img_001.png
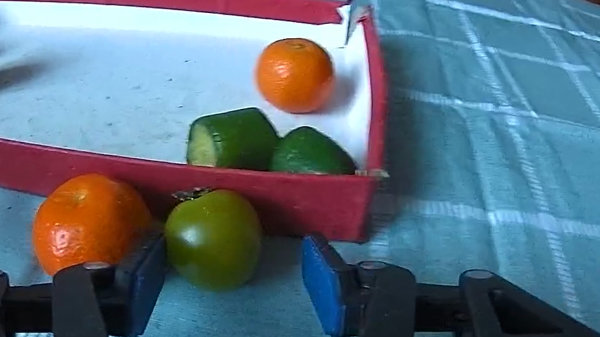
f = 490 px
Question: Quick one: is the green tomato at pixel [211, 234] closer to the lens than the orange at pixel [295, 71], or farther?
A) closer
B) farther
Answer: A

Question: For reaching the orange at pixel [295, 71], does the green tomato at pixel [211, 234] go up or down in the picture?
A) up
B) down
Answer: A

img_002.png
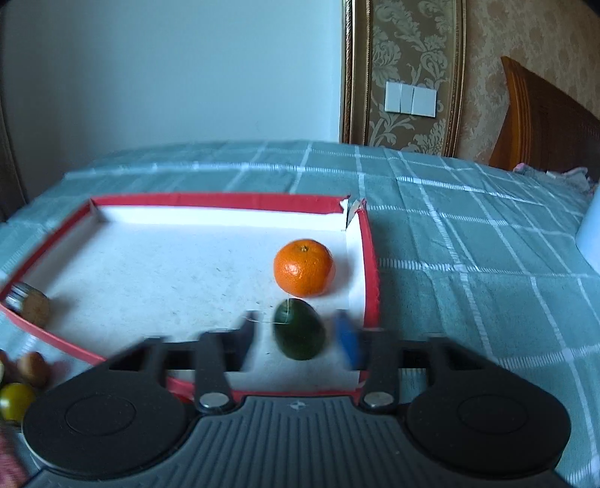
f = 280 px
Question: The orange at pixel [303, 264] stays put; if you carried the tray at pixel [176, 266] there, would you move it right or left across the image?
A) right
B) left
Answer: A

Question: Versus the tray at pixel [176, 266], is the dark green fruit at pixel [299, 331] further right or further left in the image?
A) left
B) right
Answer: B

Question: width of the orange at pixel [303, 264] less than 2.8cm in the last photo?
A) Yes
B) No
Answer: B

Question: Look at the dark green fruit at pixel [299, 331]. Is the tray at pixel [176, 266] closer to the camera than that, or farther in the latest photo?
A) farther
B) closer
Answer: A

